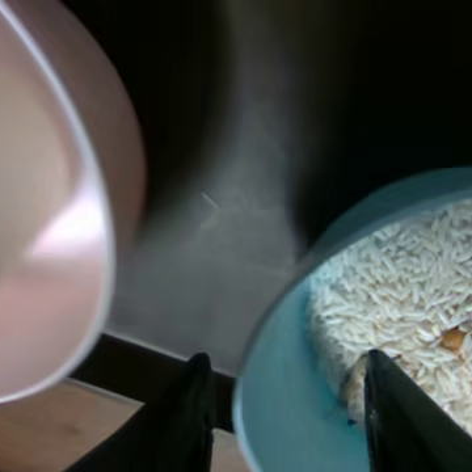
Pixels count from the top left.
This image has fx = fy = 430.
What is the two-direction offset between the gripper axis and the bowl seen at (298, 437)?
right: 0.2in, down: 1.4in
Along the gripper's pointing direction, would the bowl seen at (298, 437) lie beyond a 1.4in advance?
no
